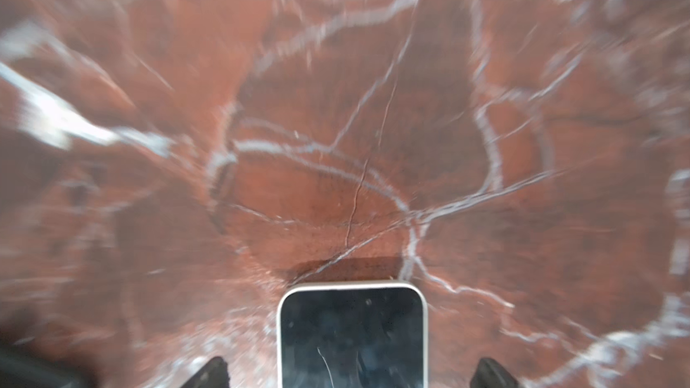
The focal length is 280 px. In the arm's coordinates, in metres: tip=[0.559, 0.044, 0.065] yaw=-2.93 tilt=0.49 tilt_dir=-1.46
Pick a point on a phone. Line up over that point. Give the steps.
Phone: pixel (352, 369)
Spot straight below the gripper: (340, 324)
Error right in the image ≈ 0.006 m
Error up in the image ≈ -0.022 m
Image right, in the arm's axes = (cos(yaw), sin(yaw)) = (cos(-2.93), sin(-2.93)) = (-0.978, -0.210)
Image up, in the arm's axes = (-sin(yaw), cos(yaw)) = (0.210, -0.978)
Move = error right * image right + error up * image up = 0.006 * (-0.978, -0.210) + (-0.022) * (0.210, -0.978) = (-0.010, 0.020) m
Target = tip + move = (0.559, 0.044) + (-0.010, 0.020) = (0.549, 0.064) m
Length of the move = sqrt((-0.010)^2 + 0.020^2) = 0.022 m
Lined up before the move (within 0.02 m)? 0.022 >= 0.02, so no
